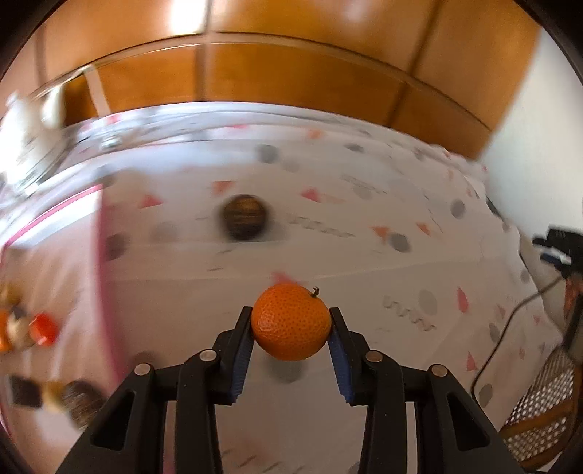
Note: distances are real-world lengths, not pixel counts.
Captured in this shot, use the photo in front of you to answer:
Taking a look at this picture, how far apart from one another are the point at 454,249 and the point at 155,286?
36.8 cm

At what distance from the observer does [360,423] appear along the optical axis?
128mm

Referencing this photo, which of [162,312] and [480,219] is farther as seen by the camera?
[480,219]

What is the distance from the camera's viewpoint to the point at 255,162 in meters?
0.268

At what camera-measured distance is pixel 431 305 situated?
0.203 meters

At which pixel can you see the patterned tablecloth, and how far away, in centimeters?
[364,255], 22.2 centimeters

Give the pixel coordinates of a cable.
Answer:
(503, 332)

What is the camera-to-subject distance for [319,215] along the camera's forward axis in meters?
0.241

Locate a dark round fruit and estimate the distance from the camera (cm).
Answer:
[243,216], 18.9 cm

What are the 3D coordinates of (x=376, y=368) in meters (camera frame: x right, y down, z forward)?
(0.030, 0.040, 0.066)

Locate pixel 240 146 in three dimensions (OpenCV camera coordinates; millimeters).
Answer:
(-65, -141, 264)

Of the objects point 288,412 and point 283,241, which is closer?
point 288,412

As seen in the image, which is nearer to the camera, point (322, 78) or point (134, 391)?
point (134, 391)

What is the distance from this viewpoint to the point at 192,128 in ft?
0.929

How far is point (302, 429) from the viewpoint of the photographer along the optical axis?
0.121 metres

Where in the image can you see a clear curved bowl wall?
(73,153)

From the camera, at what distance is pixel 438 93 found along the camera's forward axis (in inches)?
12.46

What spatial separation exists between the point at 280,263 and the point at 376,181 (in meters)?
0.206

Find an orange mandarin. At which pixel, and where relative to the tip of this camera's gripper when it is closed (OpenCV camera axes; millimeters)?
[290, 322], offset (1, -5, -36)

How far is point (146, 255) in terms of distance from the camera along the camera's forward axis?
0.561 feet

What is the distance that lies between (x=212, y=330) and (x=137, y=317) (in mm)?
62

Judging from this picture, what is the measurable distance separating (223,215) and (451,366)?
271 millimetres
